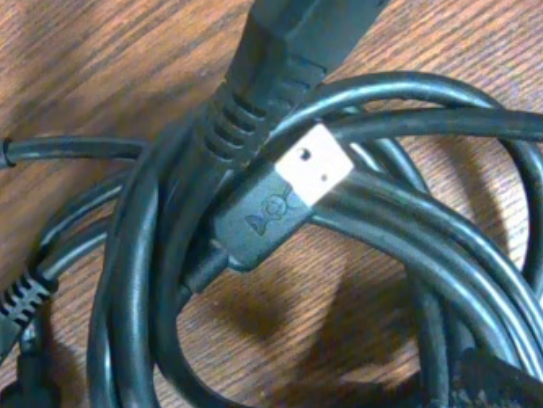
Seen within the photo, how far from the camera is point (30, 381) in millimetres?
130

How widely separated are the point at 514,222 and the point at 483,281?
0.109ft

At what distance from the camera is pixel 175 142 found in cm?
10.2

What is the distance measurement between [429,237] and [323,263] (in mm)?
34

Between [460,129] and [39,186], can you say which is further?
[39,186]

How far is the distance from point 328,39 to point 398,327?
8.6 centimetres

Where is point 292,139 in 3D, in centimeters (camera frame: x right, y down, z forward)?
(0.4, -1.3, 10.4)

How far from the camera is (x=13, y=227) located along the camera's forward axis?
0.14 metres

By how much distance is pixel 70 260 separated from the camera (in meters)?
0.13

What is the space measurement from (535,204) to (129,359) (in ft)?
0.32

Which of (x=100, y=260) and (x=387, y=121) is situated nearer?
(x=387, y=121)

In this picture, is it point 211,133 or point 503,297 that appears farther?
point 503,297

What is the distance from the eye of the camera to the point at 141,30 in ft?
0.45

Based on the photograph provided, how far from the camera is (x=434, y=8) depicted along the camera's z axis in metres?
0.14

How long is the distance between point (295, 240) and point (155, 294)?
0.04m

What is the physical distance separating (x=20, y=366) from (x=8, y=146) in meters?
0.06

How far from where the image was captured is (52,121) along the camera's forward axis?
0.14 meters

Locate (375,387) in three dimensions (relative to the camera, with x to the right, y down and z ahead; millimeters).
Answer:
(26, 46, 139)

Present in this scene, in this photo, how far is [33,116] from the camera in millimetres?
137

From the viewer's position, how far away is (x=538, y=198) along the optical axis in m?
0.13

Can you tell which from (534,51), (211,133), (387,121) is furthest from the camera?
(534,51)

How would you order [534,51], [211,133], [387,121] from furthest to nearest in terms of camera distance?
[534,51] > [387,121] > [211,133]

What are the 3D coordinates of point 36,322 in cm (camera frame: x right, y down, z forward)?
(-6.3, 3.2, 13.6)
